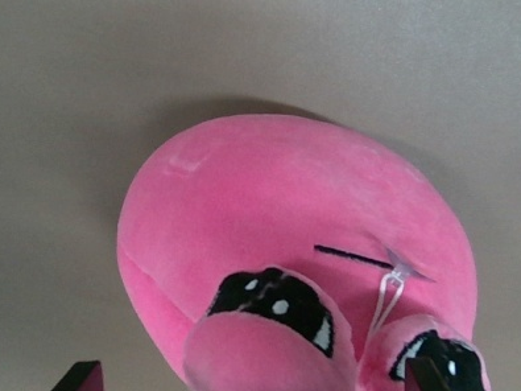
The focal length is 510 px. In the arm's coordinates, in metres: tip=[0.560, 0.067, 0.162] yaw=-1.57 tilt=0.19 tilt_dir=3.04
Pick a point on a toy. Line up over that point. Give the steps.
Toy: pixel (293, 259)
Going straight down, the gripper lands at: (255, 367)
Error right in the image ~ 0.013 m
Error up in the image ~ 0.027 m
Image right, in the arm's axes = (cos(yaw), sin(yaw)) = (cos(-1.57), sin(-1.57)) = (0.001, -1.000)
Image up, in the arm's axes = (-sin(yaw), cos(yaw)) = (1.000, 0.001)
Move = error right * image right + error up * image up = 0.013 * (0.001, -1.000) + 0.027 * (1.000, 0.001) = (0.027, -0.013) m
Target = tip + move = (0.560, 0.067) + (0.027, -0.013) = (0.587, 0.054) m
Length of the move = sqrt(0.027**2 + (-0.013)**2) = 0.030 m
Lined up already (within 0.02 m)? 0.030 >= 0.02, so no
